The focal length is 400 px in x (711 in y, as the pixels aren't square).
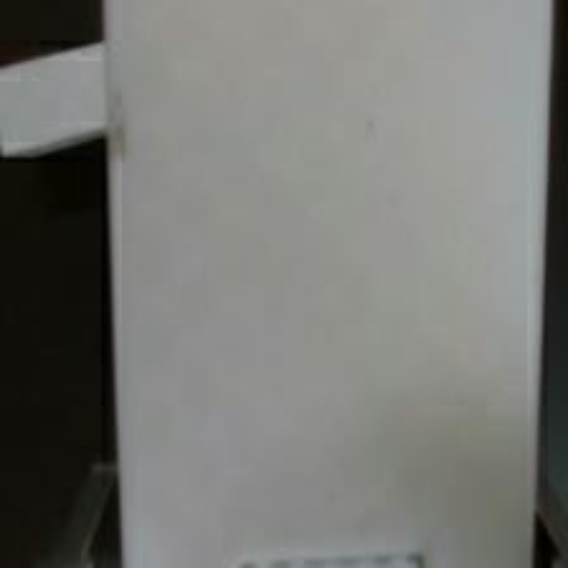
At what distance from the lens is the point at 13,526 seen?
21.3 centimetres

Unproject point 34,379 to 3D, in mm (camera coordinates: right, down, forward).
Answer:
(-131, 29, 208)

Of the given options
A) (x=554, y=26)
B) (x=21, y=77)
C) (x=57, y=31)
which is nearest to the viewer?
(x=21, y=77)

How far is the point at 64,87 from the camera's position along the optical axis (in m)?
0.170

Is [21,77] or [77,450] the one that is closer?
[21,77]

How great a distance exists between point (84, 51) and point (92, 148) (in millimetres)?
37

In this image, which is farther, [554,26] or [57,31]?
[554,26]

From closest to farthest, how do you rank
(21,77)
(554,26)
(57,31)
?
(21,77) → (57,31) → (554,26)

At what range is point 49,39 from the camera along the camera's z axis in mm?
194

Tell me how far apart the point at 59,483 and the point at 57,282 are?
0.200 ft

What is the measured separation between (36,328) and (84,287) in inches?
1.05

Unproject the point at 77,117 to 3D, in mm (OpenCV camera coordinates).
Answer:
(-90, -39, 173)

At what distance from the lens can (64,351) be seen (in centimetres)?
20.8

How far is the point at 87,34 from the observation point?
0.196 m

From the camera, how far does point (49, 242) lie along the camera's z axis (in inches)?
7.97

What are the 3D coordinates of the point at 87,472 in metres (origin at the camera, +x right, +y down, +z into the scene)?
(-0.108, 0.058, 0.216)

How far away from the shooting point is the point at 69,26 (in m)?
0.195

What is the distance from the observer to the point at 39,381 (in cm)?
20.8

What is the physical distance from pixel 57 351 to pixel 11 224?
0.041m

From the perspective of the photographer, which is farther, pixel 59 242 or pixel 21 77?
pixel 59 242

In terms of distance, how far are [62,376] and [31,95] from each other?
0.083 metres

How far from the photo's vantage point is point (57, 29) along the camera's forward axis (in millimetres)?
194

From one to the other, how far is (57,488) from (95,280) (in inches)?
2.65
